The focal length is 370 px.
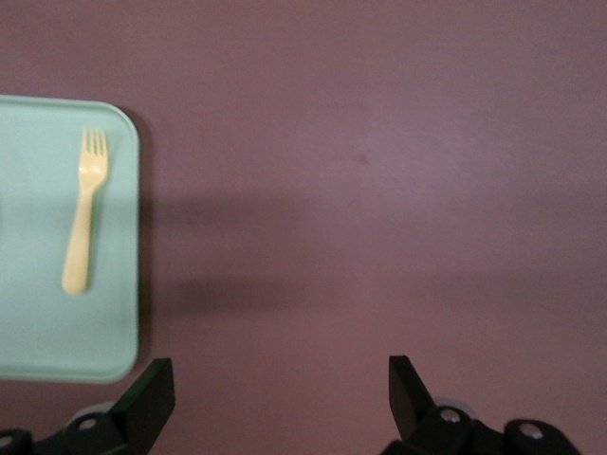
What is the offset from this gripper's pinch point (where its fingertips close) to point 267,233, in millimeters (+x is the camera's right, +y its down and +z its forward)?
(-26, -55, 192)

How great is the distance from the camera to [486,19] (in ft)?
1.097

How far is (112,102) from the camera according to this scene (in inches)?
13.40

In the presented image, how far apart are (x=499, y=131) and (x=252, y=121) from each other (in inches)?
9.19

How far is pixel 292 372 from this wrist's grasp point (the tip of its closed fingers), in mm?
226

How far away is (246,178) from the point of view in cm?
34.9

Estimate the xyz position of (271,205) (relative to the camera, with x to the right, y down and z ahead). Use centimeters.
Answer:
(-3.3, -2.3, 35.2)

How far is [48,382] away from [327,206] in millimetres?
336

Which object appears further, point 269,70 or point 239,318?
point 239,318

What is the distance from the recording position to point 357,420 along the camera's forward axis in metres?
0.379

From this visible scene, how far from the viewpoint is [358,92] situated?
34.0 centimetres

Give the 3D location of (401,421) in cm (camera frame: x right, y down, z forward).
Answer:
(3.4, 6.8, 12.9)

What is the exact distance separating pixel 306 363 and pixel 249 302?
8.5 cm

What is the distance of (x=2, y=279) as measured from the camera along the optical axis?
0.357m

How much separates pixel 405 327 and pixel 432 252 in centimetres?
8.0

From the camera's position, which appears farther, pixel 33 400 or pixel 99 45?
pixel 33 400

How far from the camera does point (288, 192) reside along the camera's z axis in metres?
0.351

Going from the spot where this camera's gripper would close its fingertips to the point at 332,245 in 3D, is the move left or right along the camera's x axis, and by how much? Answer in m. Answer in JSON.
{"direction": "right", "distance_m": 0.036}

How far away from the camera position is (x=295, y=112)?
0.342 metres

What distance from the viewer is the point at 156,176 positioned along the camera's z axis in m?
0.348

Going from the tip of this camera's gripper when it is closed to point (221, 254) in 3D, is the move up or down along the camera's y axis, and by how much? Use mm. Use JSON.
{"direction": "up", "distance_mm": 35}

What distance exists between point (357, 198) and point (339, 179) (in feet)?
0.082

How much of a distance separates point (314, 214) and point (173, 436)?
27.5 cm

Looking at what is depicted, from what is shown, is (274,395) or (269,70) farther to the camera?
(274,395)

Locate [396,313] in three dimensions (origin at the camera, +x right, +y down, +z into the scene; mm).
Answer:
(91, 84, 366)
